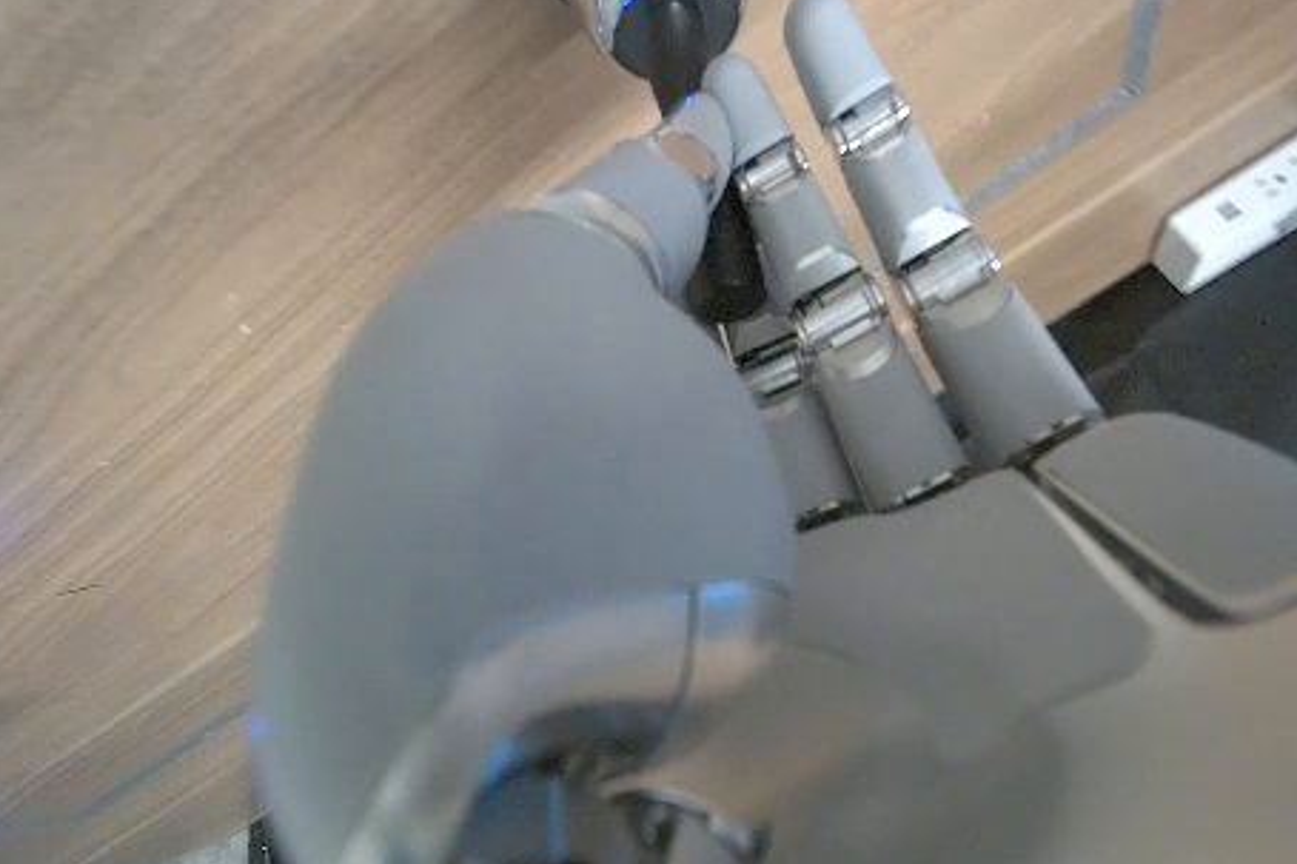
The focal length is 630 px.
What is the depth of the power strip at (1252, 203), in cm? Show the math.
Physical span ≈ 6.6 cm
Edge pixels: (1234, 175), (1276, 240)
Span in the image = √((1276 − 1234)² + (240 − 175)²) = 77 px
Depth = focal length × physical span / span in the image = 630 × 6.6 / 77 = 54.0 cm
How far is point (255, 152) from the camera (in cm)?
21.9
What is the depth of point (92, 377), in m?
0.26
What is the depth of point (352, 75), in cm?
21.3
